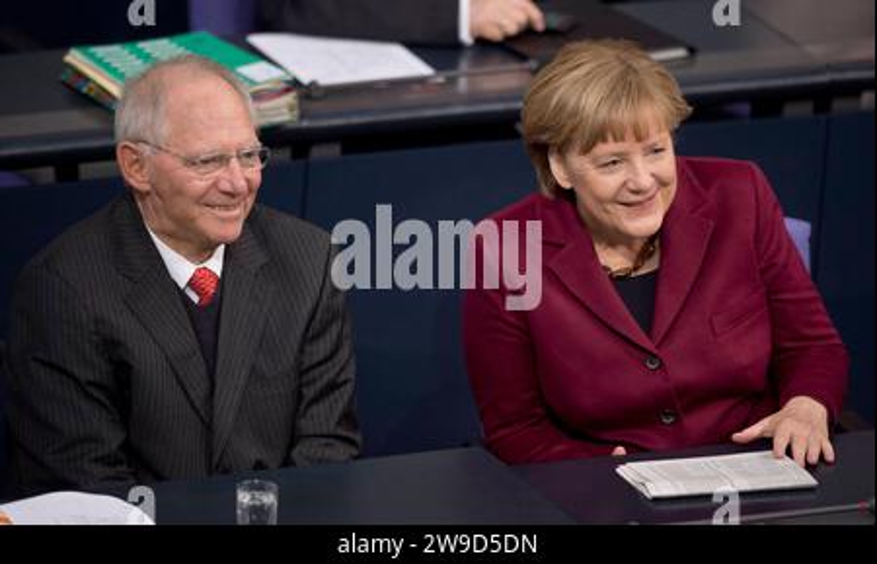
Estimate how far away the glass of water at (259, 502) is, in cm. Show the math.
Endpoints: (257, 478), (257, 525)
Actual span ≈ 7.0 cm
Apparent span = 525 - 478 = 47 px
Focal length ≈ 4080 px
Depth = focal length · actual span / apparent span = 4080 · 7.0 / 47 = 607.7 cm
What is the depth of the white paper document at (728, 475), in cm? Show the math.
Endpoints: (625, 481), (803, 468)
Actual span ≈ 28.8 cm
Apparent span = √((803 - 625)² + (481 - 468)²) = 178 px
Depth = focal length · actual span / apparent span = 4080 · 28.8 / 178 = 660.1 cm
